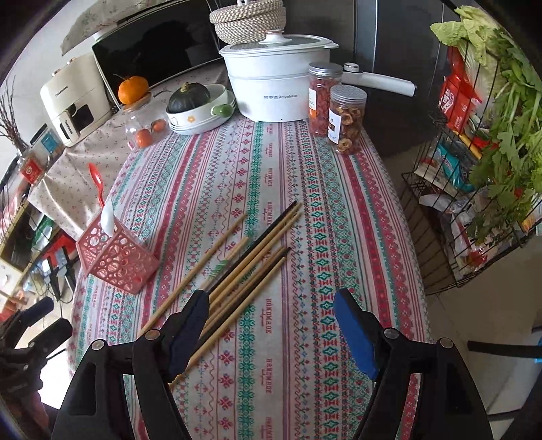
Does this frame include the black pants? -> Nope.
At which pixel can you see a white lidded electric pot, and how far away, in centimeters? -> (271, 92), 31.8 cm
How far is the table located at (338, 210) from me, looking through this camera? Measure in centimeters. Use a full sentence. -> From the viewpoint of this photo, the table located at (338, 210) is 28.4 cm away.
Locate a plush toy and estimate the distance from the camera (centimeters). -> I'd need a view that shows the plush toy, and this one doesn't.
